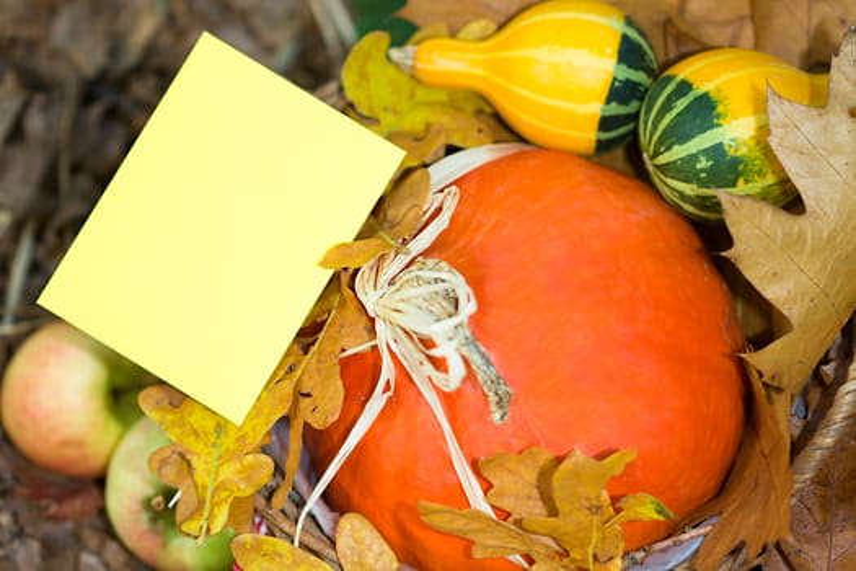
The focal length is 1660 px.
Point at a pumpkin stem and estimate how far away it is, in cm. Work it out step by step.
Position in the image: (444, 325)
Opposite edges: (405, 270), (506, 418)
Span in pixels = √((506 − 405)² + (418 − 270)²) = 179 px
Actual span ≈ 7.6 cm
Distance = focal length × actual span / span in pixels = 1660 × 7.6 / 179 = 70.5 cm
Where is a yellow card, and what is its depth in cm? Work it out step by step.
Position in the image: (219, 227)
Opposite edges: (137, 361), (304, 93)
Span in pixels = √((304 − 137)² + (361 − 93)²) = 316 px
Actual span ≈ 14.0 cm
Distance = focal length × actual span / span in pixels = 1660 × 14.0 / 316 = 73.5 cm
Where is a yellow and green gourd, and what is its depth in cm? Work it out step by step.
Position in the image: (719, 128)
Opposite edges: (662, 194), (778, 59)
Span in pixels = √((778 − 662)² + (194 − 59)²) = 178 px
Actual span ≈ 8.2 cm
Distance = focal length × actual span / span in pixels = 1660 × 8.2 / 178 = 76.5 cm
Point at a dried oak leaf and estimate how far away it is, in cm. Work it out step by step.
Position in the image: (323, 376)
Opposite edges: (276, 508), (349, 274)
Span in pixels = √((349 − 276)² + (508 − 274)²) = 245 px
Actual span ≈ 11.0 cm
Distance = focal length × actual span / span in pixels = 1660 × 11.0 / 245 = 74.5 cm
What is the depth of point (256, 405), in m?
0.75
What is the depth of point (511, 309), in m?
0.73
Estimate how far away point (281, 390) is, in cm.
74.2
